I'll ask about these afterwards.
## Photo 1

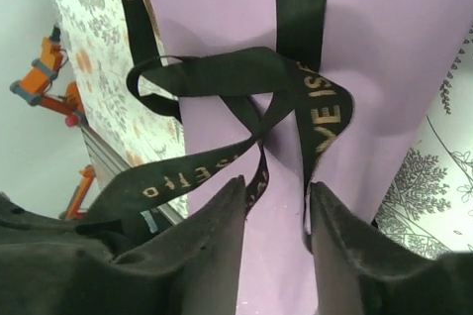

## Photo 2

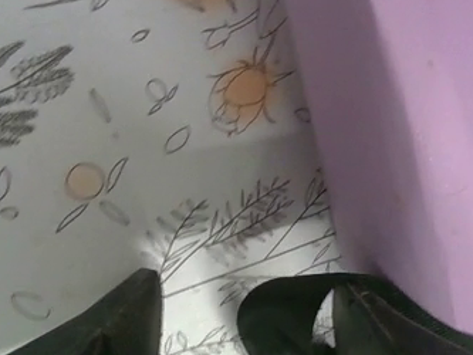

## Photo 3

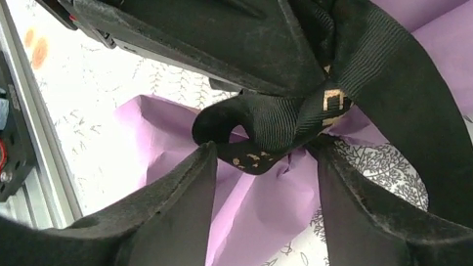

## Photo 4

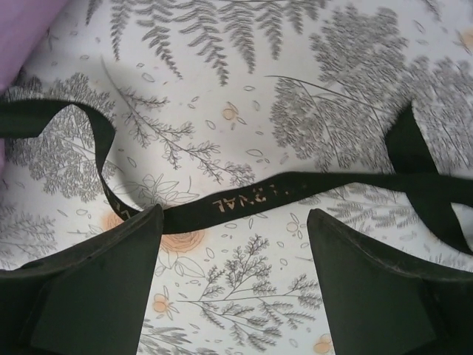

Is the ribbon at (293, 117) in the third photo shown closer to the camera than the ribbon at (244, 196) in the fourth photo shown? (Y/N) Y
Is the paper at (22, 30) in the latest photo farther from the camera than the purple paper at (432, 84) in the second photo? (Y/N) Y
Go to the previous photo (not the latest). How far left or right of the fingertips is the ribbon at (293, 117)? right by 10 mm
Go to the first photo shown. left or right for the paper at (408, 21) right
